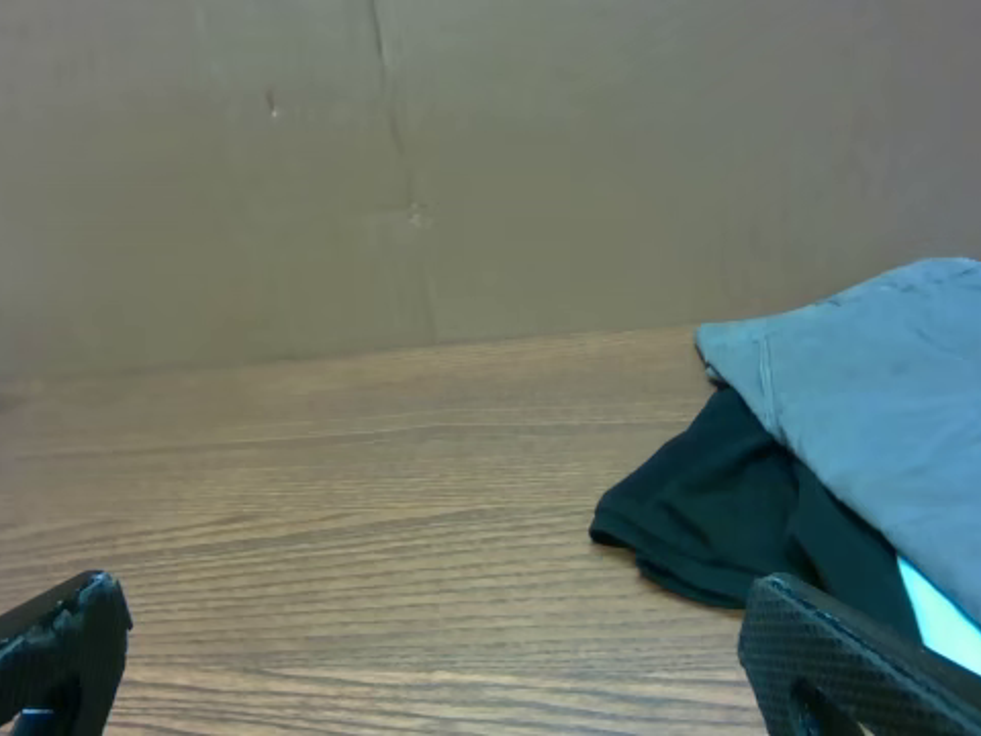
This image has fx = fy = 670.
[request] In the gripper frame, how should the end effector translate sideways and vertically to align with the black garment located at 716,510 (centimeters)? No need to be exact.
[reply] right 15 centimetres / down 14 centimetres
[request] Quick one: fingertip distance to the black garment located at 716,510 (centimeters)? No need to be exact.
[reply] roughly 30 centimetres
